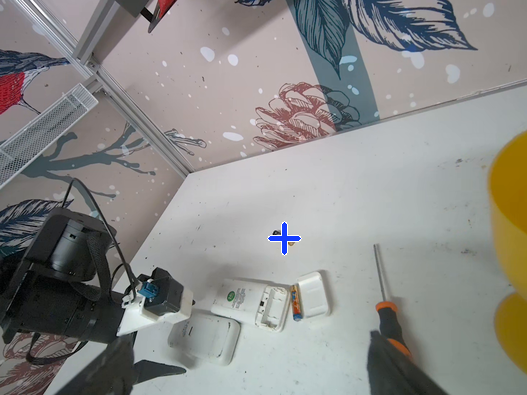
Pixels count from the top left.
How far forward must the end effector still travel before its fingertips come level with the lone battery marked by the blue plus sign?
Approximately 26.7 centimeters.
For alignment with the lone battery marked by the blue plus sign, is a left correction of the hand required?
No.
